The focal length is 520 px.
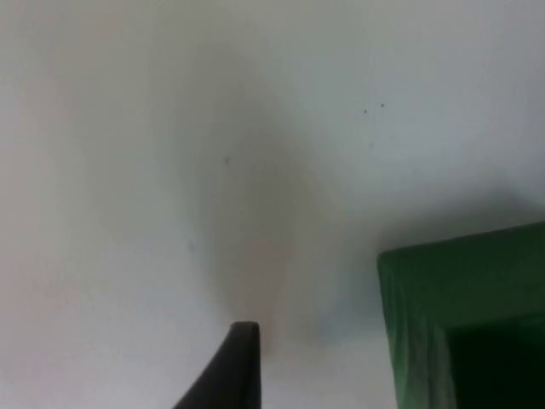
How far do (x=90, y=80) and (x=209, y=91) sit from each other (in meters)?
0.028

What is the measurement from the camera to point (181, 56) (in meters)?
0.124

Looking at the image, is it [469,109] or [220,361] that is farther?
[469,109]

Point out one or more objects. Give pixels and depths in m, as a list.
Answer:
- green cube [464,319]: 0.086 m

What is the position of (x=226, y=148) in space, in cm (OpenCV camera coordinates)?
(-1.2, -1.6, 12.7)

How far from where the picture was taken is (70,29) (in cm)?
12.2

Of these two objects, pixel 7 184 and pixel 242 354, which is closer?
pixel 242 354

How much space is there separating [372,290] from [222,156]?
2.01 inches

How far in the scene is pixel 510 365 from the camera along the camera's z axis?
0.085 m

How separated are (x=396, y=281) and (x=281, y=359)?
4.1 centimetres

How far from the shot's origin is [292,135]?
5.02 inches

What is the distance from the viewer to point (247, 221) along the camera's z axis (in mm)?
130

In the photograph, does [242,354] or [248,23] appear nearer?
[242,354]

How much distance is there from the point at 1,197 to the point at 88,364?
0.153 ft

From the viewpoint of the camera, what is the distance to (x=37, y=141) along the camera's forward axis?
126mm

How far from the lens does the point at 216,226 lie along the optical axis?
13.0 cm

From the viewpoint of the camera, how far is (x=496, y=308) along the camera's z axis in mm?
87

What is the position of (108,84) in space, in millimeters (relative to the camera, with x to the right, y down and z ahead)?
(-40, -31, 125)
